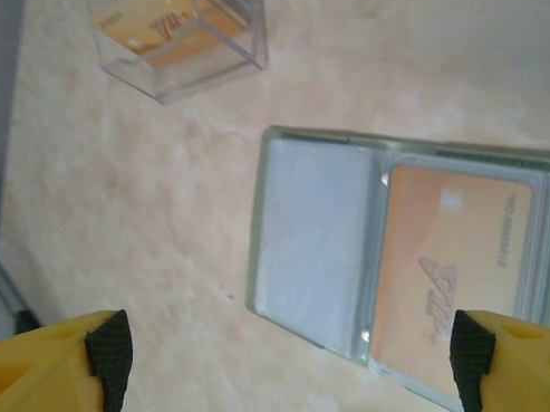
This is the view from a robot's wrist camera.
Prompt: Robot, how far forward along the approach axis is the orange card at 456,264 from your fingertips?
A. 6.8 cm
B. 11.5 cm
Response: A

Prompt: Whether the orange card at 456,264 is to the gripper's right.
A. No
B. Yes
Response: B

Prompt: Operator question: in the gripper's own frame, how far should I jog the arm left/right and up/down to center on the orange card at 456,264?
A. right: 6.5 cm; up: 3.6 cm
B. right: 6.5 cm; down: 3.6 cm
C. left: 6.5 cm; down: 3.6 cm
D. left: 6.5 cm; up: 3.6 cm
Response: B

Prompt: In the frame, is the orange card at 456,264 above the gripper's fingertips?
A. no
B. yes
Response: B

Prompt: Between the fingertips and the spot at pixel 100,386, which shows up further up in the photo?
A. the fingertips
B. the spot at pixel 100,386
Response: A

